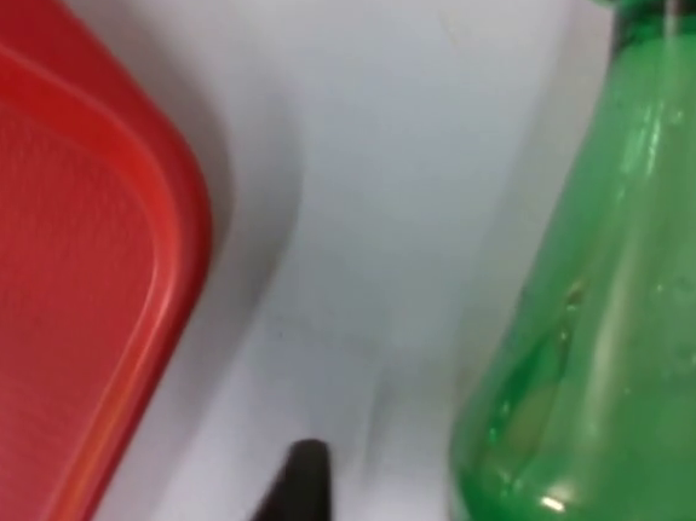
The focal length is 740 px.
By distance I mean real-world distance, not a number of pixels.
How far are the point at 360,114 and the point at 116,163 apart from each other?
0.135ft

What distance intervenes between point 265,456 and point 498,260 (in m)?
0.055

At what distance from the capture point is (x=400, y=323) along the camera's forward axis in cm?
12.8

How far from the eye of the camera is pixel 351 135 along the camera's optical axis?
128 millimetres

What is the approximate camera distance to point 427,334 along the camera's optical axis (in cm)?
12.8

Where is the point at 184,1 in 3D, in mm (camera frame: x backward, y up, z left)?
(-131, 45, 28)

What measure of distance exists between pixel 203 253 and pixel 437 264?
0.130ft

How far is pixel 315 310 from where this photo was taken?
130mm

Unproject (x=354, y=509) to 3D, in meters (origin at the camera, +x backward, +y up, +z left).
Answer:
(-0.132, -0.045, -0.001)

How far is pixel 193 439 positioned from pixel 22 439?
0.030 metres

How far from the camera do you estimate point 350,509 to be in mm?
132

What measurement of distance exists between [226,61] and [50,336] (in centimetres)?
5.8

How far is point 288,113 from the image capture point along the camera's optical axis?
12.9 centimetres

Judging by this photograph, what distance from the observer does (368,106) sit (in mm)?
127

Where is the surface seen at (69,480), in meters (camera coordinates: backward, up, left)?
(-0.133, -0.040, 0.051)

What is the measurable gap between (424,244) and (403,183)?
0.037ft

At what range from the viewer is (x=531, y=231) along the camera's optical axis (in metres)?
0.124

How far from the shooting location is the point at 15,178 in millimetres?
123
